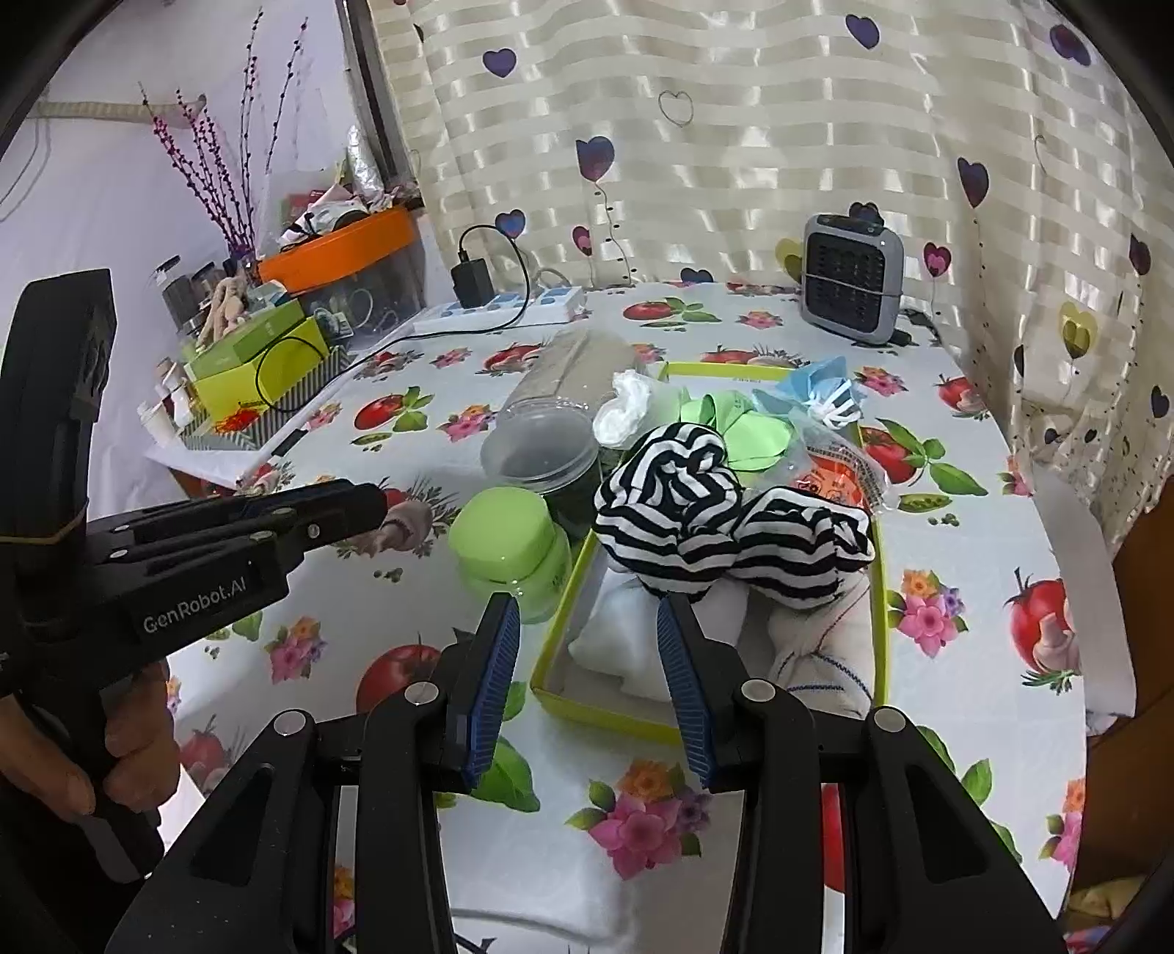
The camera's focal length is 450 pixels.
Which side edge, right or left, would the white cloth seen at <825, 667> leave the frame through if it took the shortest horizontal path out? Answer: right
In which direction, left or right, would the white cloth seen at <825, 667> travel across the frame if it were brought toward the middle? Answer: left
